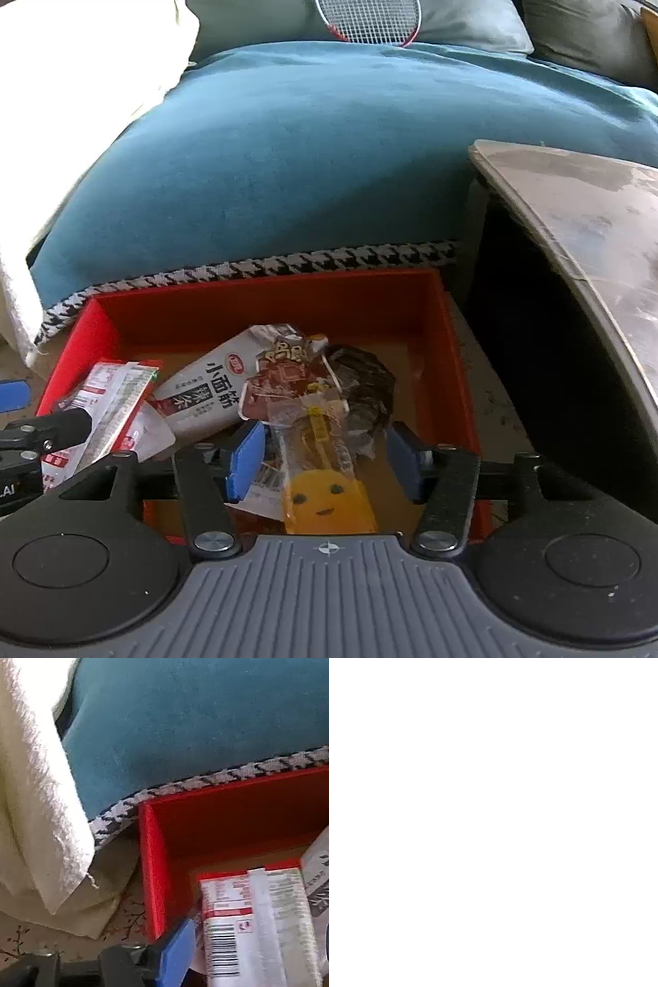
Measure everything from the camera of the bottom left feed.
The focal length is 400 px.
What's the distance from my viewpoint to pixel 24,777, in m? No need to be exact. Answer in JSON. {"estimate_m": 0.20}
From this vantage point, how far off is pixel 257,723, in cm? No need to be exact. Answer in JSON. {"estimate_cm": 24}
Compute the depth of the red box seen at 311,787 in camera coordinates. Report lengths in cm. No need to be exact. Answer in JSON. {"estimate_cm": 26}
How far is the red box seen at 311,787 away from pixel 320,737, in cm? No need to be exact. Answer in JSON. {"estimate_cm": 4}
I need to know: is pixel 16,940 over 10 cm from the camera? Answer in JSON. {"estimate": true}
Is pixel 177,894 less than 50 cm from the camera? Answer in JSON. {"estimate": true}
